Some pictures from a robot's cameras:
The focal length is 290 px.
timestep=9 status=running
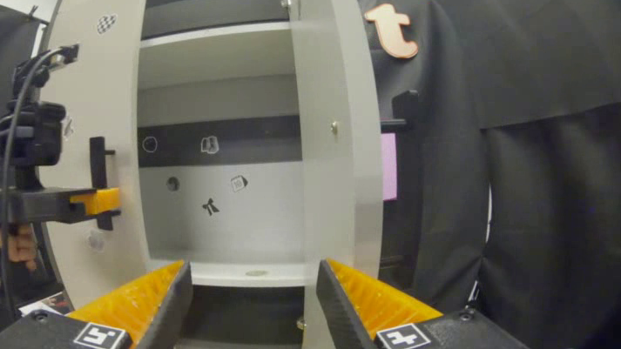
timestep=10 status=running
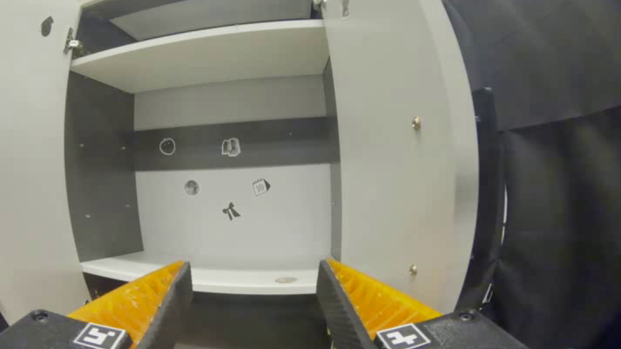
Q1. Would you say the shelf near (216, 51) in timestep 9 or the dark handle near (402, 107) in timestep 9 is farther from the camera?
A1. the shelf

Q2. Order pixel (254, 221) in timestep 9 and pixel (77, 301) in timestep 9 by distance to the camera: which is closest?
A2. pixel (77, 301) in timestep 9

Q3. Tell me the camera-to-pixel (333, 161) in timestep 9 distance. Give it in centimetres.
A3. 18.0 centimetres

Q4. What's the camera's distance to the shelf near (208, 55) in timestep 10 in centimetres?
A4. 43.0 centimetres

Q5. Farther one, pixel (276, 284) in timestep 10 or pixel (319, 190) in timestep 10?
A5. pixel (319, 190) in timestep 10

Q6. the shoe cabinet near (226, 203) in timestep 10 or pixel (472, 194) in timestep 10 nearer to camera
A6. pixel (472, 194) in timestep 10

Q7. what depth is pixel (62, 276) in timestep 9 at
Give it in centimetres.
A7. 35.8 centimetres

